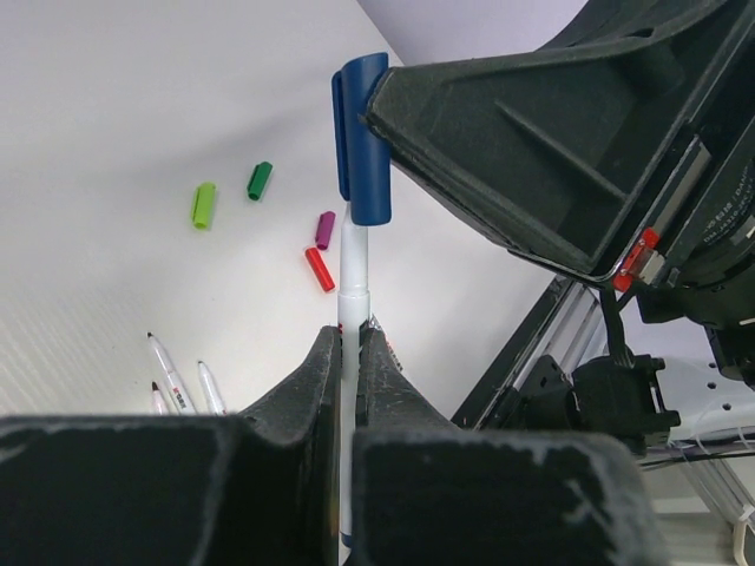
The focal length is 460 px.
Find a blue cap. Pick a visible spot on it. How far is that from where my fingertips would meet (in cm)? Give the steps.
Where the fingertips would meet: pixel (380, 344), depth ~ 14.9 cm
Blue cap: pixel (362, 153), depth ~ 11.4 cm
Ahead = object depth - fingertip depth = 11.4 - 14.9 = -3.5 cm
Right of the fingertips ~ -0.5 cm
Down from the fingertips ~ -5.1 cm
Total distance = sqrt(ahead**2 + right**2 + down**2) = sqrt((-3.5)**2 + (-0.5)**2 + (-5.1)**2) = 6.2 cm
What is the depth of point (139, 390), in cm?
30.4
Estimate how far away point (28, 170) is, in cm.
31.9
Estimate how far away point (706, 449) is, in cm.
65.2
